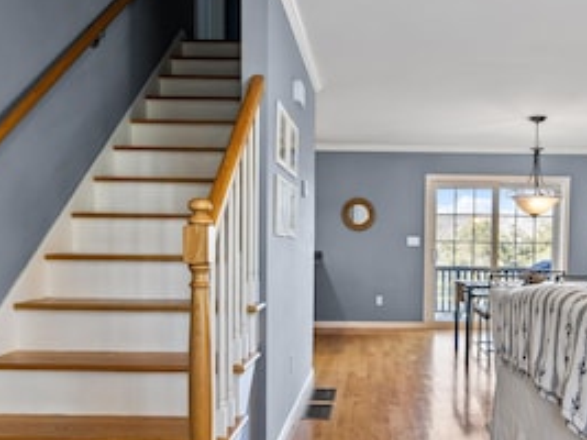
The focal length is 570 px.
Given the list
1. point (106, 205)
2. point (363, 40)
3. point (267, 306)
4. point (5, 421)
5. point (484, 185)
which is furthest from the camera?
point (484, 185)

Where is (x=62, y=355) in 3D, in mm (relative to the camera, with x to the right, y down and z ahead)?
(-909, 557, 2429)

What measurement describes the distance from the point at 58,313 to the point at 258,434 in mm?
999

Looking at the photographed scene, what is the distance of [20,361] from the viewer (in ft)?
7.49

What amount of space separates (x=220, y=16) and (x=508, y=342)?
3.93m

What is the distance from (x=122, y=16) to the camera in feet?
11.8

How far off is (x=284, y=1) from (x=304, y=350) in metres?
2.21

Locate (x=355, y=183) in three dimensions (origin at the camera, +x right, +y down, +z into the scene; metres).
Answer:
(0.86, -0.46, 7.56)

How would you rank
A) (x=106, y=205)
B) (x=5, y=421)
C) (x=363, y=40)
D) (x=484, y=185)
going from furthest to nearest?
(x=484, y=185) > (x=363, y=40) > (x=106, y=205) > (x=5, y=421)

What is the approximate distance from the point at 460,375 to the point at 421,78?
245 cm

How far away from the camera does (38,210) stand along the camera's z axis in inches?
107

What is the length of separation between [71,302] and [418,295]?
5448 millimetres

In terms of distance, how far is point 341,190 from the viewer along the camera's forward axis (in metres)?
7.57

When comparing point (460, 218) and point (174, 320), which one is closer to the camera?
point (174, 320)

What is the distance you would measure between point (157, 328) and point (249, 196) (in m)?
0.69

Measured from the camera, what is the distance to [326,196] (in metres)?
7.56

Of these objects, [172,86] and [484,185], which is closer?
[172,86]

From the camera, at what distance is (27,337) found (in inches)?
98.9

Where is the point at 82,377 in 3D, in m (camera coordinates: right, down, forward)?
(-0.77, 0.60, 2.22)

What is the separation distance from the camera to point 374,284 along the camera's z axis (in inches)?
292

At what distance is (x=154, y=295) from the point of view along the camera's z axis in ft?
8.86

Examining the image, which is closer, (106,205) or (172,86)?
(106,205)

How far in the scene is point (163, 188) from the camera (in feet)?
10.2
